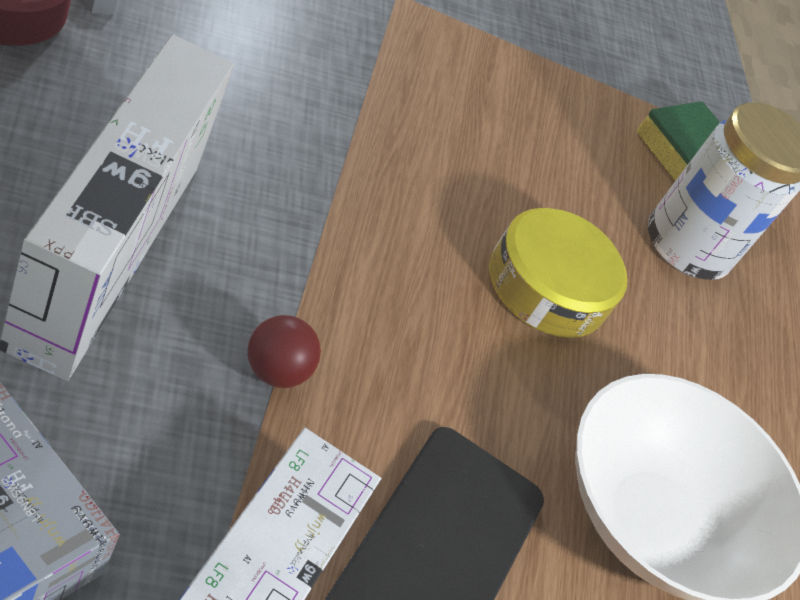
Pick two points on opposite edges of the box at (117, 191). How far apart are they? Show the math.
Actual size: about 20.1 cm
Opposite edges: (17, 357), (204, 49)
Size in pixels = sqrt((204 - 17)^2 + (357 - 49)^2) = 360 px
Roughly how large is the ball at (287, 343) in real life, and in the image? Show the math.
Actual size: about 3.8 cm
Opposite edges: (268, 383), (300, 319)
Size in pixels = sqrt((300 - 268)^2 + (383 - 319)^2) = 72 px
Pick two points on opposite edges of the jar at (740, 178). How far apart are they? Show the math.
Actual size: about 12.7 cm
Opposite edges: (669, 264), (791, 118)
Size in pixels = sqrt((791 - 669)^2 + (264 - 118)^2) = 190 px
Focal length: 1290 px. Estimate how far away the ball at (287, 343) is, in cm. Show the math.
Depth = focal length * actual size / size in pixels = 1290 * 3.8 / 72 = 68.1 cm
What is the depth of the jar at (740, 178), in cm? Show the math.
Depth = focal length * actual size / size in pixels = 1290 * 12.7 / 190 = 86.2 cm
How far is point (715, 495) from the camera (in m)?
0.773
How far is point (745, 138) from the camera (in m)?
0.826
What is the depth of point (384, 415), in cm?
72.9
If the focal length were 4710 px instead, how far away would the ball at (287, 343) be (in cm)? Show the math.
Depth = focal length * actual size / size in pixels = 4710 * 3.8 / 72 = 248.6 cm
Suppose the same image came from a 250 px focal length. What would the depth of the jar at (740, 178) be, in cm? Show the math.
Depth = focal length * actual size / size in pixels = 250 * 12.7 / 190 = 16.7 cm
